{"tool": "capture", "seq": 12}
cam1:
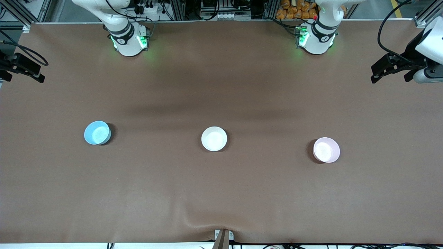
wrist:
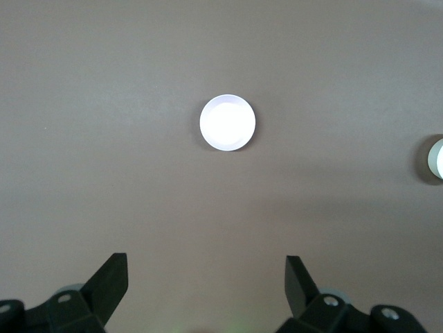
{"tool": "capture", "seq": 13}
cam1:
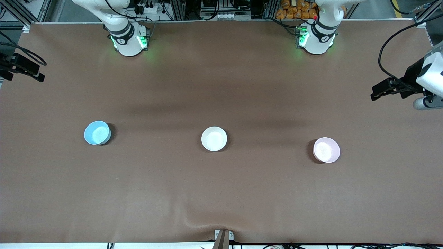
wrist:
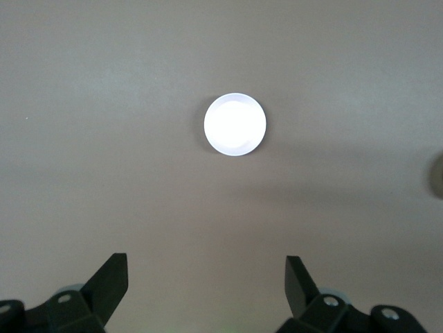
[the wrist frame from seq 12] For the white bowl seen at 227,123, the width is 124mm.
